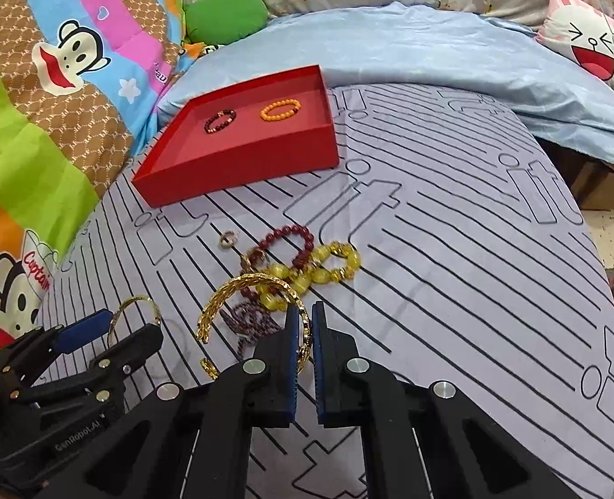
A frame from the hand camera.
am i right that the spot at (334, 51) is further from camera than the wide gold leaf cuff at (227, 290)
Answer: yep
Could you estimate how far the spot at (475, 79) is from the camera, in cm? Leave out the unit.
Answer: 33.6
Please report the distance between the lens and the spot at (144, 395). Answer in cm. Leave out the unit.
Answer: 17.4
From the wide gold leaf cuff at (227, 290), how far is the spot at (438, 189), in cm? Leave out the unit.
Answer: 20.2
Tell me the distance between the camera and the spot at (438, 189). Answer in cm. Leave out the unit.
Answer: 23.3
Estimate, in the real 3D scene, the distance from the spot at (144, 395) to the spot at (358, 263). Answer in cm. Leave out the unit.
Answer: 20.3
